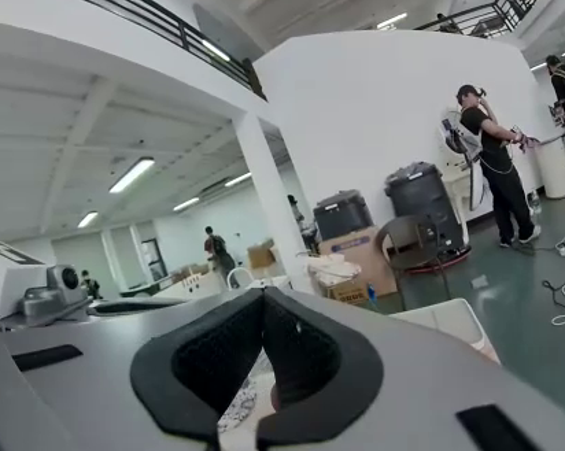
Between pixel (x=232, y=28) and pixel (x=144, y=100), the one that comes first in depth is pixel (x=144, y=100).
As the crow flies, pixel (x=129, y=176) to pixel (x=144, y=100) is 1.14m.
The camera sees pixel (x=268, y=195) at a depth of 2.09m.
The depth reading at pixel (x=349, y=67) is 2.20m.
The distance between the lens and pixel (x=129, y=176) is 2.14m.
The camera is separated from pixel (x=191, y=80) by 1.23m.
